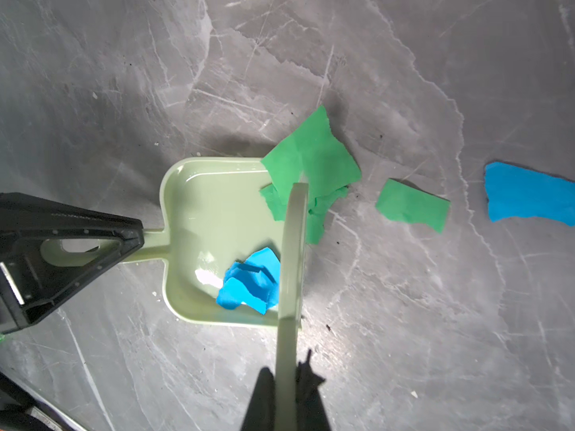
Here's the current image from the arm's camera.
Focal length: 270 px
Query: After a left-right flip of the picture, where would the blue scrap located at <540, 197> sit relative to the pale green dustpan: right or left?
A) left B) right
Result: A)
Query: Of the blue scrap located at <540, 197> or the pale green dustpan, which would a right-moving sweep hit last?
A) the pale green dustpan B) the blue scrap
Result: B)
